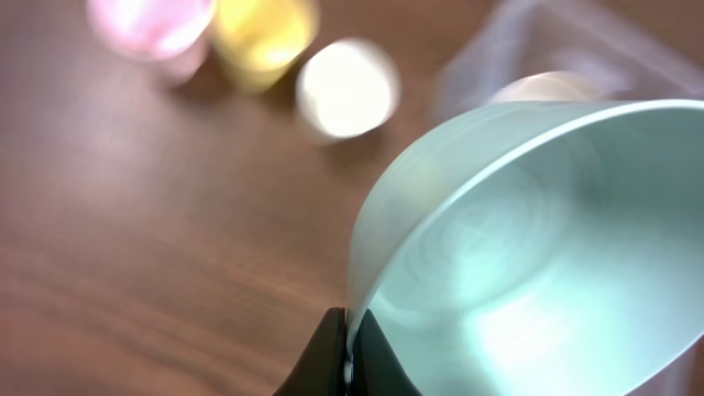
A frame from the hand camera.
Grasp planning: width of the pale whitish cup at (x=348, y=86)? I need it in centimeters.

I'd say 7.7 cm.

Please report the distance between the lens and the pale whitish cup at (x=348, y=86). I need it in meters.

Roughly 0.316 m from the viewpoint.

